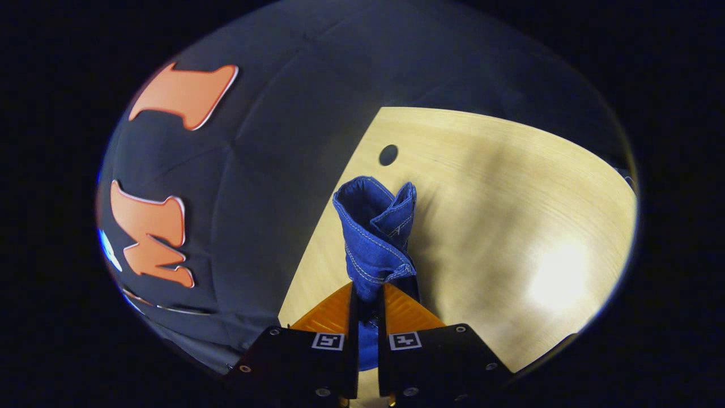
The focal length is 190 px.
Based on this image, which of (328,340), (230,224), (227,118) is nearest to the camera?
(328,340)

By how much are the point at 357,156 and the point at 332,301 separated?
16.67 inches

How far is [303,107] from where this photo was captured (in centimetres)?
32.5

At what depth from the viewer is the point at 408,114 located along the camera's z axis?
35.5 centimetres

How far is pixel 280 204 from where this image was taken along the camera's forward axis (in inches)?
16.83

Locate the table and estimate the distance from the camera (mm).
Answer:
(509, 216), 168 mm

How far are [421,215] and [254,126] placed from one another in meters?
0.373

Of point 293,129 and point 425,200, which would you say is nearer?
point 425,200

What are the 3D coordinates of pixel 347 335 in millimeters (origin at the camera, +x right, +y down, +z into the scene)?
(-8, 71, 68)

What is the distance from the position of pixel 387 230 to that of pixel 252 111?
364 mm

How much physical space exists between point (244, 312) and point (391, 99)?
1.093 metres

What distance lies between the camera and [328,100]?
1.135ft

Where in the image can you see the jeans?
[374, 232]

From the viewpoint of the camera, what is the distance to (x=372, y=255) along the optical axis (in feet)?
0.368

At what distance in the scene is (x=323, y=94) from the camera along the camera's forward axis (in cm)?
32.8

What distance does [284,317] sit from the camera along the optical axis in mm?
630

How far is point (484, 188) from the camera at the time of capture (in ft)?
0.670

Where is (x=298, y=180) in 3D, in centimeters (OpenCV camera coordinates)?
(-16.4, -7.9, 42.3)

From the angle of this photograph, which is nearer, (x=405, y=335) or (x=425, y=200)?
(x=405, y=335)
